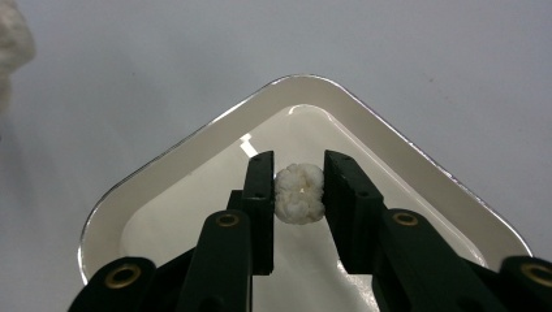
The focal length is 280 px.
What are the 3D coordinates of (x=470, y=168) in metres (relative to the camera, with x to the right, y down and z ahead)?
(0.100, 0.006, 0.143)

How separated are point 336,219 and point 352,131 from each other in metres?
0.081

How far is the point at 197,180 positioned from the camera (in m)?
0.152

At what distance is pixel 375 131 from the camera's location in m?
0.143

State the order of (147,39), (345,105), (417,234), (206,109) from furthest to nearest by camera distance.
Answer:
(147,39) > (206,109) > (345,105) > (417,234)

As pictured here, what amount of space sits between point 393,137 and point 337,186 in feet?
0.221

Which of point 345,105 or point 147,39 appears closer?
point 345,105

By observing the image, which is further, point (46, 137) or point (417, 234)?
point (46, 137)

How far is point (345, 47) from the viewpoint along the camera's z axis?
19.0 centimetres

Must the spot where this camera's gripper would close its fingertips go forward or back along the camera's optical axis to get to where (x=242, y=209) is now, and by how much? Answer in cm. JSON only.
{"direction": "back", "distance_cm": 3.8}

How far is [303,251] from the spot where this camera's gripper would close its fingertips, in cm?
4.1

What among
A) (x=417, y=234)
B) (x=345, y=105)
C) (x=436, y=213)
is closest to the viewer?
(x=417, y=234)

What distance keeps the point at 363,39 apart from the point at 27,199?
227mm

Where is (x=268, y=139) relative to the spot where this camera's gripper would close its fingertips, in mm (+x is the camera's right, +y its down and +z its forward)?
(-13, -16, 47)

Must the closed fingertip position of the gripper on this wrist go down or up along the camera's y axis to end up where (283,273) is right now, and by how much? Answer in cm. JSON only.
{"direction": "down", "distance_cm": 4.6}

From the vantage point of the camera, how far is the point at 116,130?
175mm

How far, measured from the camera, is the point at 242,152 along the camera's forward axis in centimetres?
15.7

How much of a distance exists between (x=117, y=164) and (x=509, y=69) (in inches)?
9.44

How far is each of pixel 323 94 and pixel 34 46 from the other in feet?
0.757

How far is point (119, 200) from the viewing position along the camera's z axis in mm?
138

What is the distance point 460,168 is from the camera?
14.4 cm

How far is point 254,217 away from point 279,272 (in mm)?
64

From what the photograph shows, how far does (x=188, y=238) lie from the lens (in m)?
0.137

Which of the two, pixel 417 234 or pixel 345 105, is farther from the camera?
pixel 345 105

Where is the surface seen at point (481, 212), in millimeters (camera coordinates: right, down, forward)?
(86, 24, 117)

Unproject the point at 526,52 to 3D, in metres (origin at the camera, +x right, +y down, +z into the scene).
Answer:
(0.155, -0.064, 0.174)

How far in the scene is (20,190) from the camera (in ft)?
0.529
